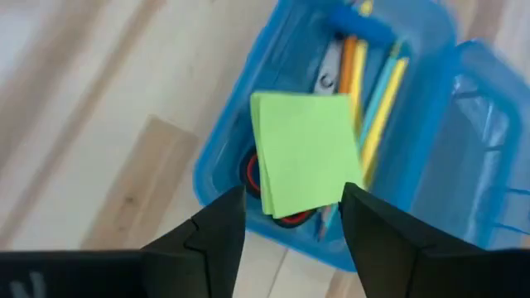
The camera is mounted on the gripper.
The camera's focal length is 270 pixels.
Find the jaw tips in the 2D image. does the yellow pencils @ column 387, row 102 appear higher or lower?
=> Higher
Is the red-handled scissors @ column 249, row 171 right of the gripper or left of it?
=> Left
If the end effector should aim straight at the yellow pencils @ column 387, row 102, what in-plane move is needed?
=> Right: 8.6 centimetres; up: 1.5 centimetres
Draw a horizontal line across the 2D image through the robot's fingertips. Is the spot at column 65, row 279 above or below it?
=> Below
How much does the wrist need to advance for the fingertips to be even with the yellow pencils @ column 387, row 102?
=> 12.4 centimetres
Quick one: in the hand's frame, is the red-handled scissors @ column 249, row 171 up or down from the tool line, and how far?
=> Down: 2.1 centimetres
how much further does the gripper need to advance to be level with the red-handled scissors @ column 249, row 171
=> 6.8 centimetres
